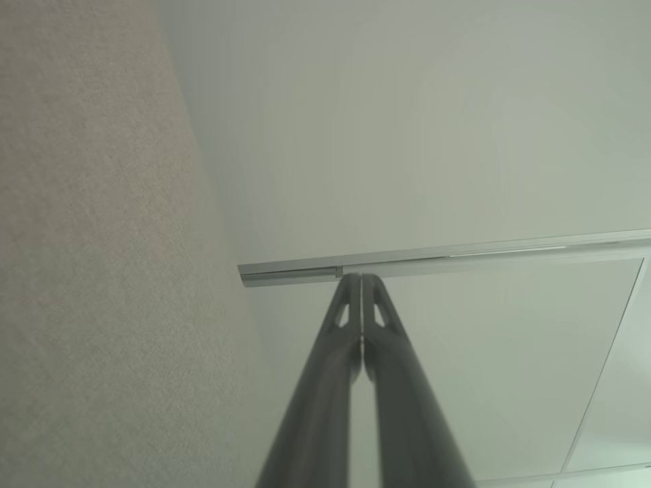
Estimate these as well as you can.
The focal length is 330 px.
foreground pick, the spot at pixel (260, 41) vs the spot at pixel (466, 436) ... spot at pixel (260, 41)
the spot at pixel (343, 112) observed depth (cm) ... 63.9
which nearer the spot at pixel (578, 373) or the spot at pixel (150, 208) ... spot at pixel (150, 208)
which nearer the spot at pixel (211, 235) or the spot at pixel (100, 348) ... spot at pixel (100, 348)
